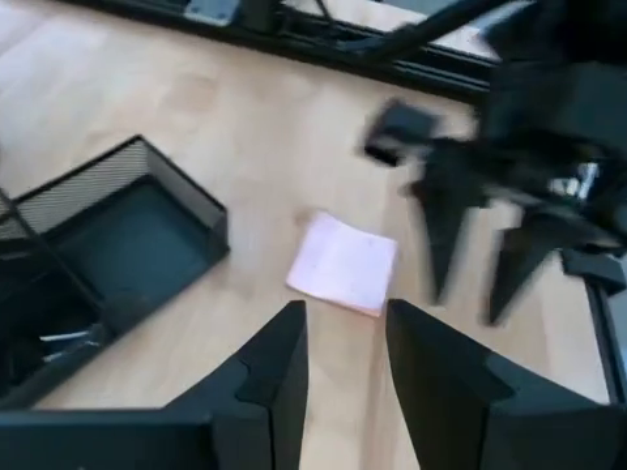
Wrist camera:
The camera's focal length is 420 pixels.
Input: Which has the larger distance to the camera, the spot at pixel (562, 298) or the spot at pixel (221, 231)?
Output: The spot at pixel (562, 298) is the farther one.
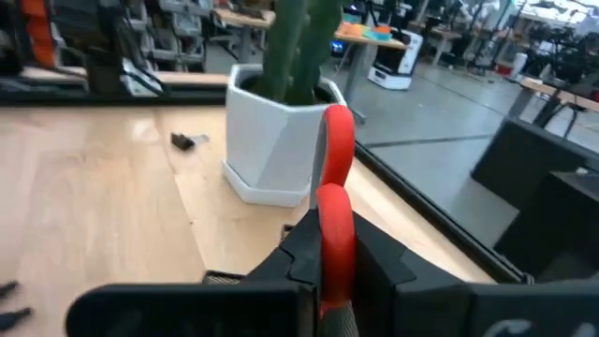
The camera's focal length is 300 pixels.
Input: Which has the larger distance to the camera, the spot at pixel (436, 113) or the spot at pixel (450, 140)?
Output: The spot at pixel (436, 113) is the farther one.
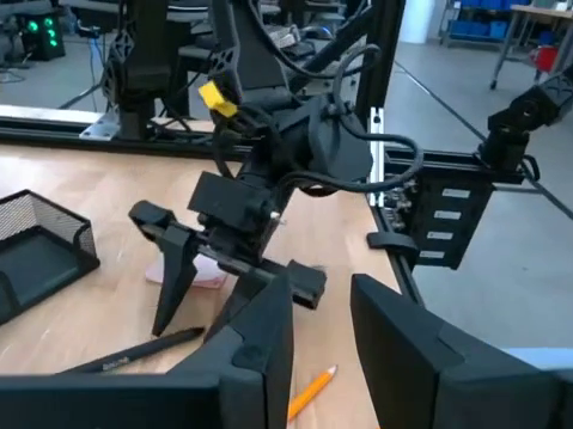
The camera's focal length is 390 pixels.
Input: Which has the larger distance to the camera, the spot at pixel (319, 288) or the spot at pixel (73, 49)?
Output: The spot at pixel (73, 49) is the farther one.
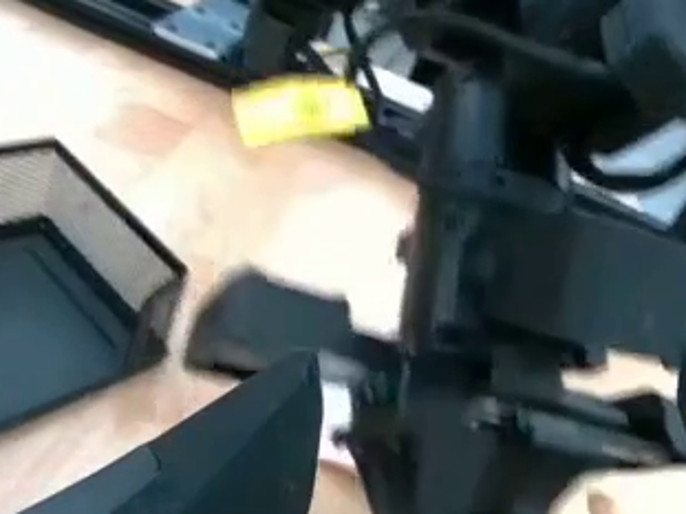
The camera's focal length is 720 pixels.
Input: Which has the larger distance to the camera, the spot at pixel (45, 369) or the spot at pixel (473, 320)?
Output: The spot at pixel (45, 369) is the farther one.
